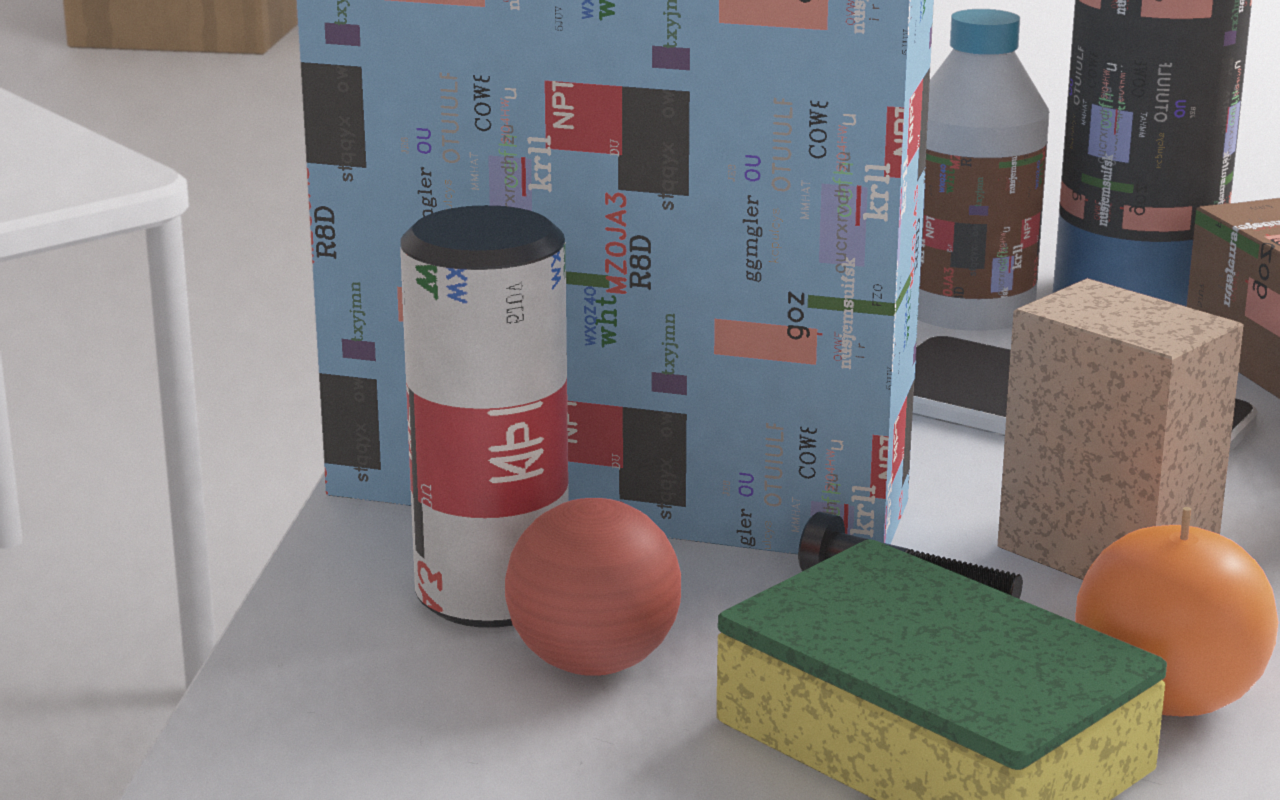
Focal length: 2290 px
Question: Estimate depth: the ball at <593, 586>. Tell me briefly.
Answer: 70.8 cm.

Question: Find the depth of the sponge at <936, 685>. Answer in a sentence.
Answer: The camera is 65.9 cm from the sponge at <936, 685>.

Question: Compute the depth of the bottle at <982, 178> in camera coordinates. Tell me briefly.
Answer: Roughly 99.3 cm.

